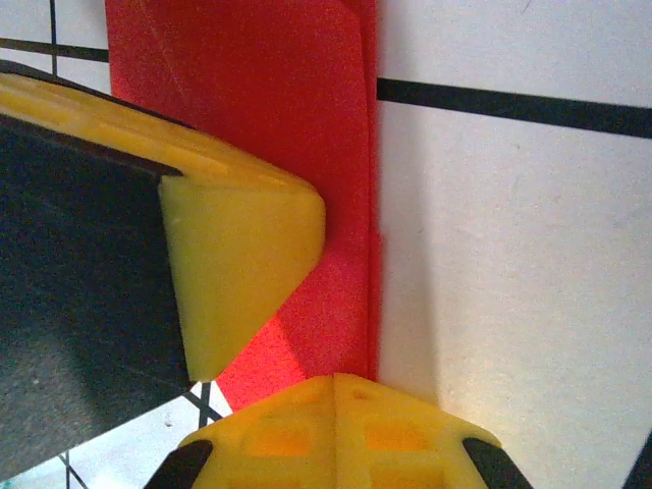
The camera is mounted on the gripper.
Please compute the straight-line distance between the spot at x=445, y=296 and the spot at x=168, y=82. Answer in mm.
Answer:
Straight line: 90 mm.
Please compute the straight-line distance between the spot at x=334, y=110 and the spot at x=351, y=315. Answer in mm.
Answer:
Straight line: 43 mm.
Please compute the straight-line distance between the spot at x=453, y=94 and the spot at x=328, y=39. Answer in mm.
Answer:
Straight line: 27 mm.
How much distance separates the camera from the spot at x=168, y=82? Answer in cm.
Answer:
It's 10.7 cm away.
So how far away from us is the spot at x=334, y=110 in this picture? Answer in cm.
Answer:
Approximately 8.1 cm.
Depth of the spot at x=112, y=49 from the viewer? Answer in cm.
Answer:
It's roughly 12.0 cm from the lens.
